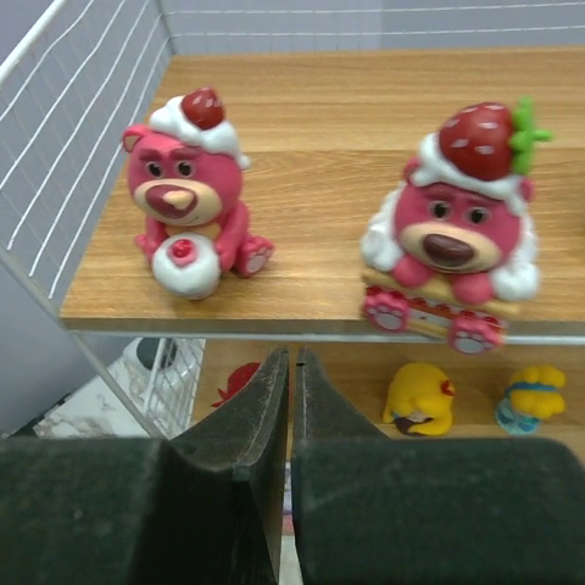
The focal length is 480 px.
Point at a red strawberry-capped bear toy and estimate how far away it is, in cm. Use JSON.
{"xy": [189, 163], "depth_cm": 14.1}
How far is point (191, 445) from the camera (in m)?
0.074
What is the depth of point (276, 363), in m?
0.125
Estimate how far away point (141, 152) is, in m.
0.141
